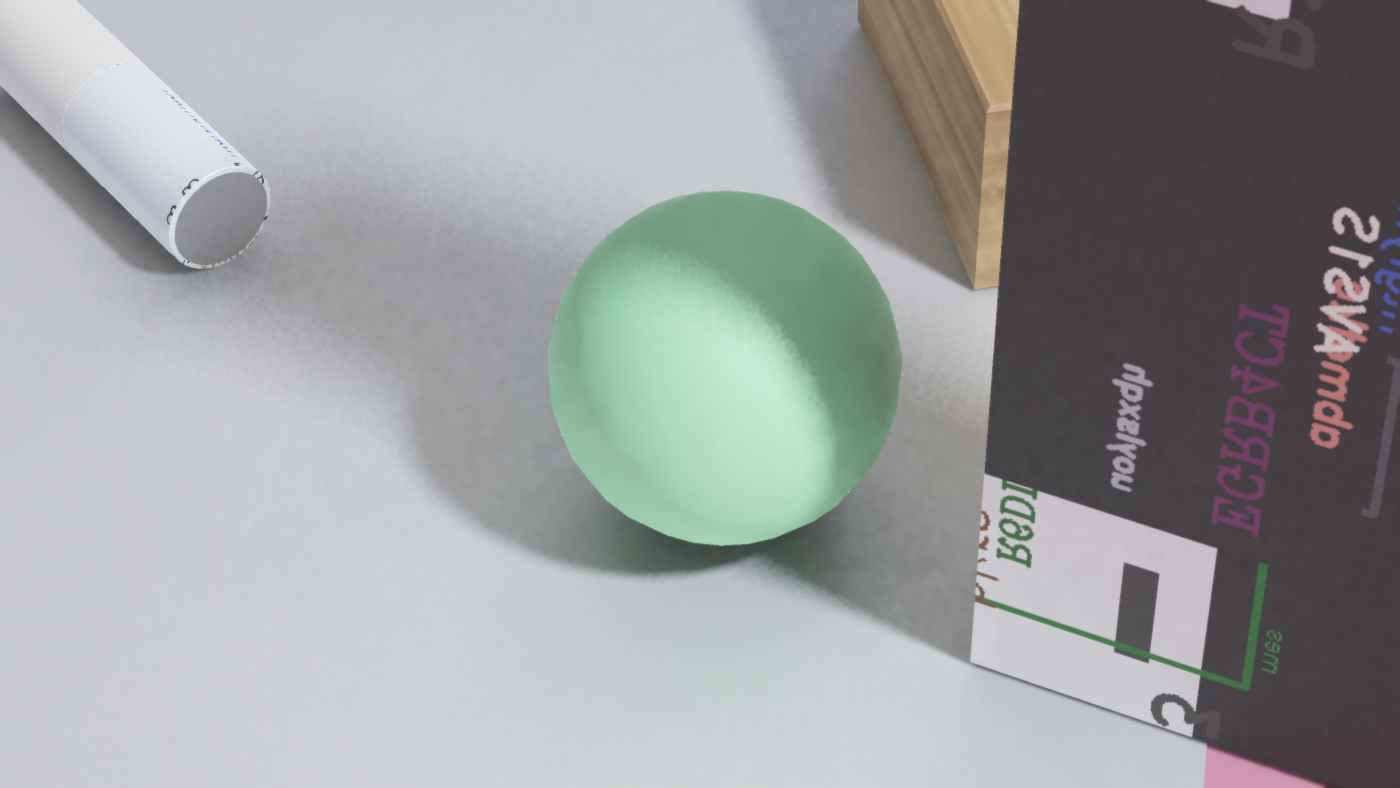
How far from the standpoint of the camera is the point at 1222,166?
0.510m

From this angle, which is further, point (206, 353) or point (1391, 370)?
point (206, 353)

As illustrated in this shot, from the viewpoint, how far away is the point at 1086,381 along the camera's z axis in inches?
21.51

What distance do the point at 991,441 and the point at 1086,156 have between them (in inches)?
2.33

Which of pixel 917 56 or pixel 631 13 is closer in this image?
pixel 917 56

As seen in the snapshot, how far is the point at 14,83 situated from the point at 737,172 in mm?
133

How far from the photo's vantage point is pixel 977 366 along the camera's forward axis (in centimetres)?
64.8

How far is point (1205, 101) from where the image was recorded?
0.504 meters

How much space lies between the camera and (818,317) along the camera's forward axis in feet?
1.908

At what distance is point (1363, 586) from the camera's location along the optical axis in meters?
0.548

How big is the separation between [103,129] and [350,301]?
0.178 ft

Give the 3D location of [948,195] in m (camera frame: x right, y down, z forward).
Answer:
(0.044, -0.035, 0.669)

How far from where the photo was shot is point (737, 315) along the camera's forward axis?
0.578 metres

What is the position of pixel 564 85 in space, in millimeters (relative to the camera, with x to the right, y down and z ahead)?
(-25, -58, 705)

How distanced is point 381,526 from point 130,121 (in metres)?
0.096

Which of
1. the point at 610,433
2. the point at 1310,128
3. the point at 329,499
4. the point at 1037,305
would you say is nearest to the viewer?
the point at 1310,128

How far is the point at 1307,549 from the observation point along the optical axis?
0.548m
